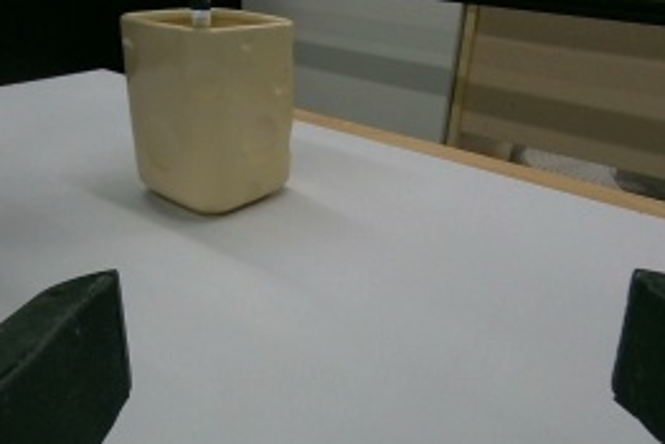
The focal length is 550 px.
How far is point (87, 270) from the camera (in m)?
0.282
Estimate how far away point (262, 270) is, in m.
0.290
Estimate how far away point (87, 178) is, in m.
0.384
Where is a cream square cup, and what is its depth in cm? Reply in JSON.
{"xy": [211, 74], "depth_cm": 29.3}
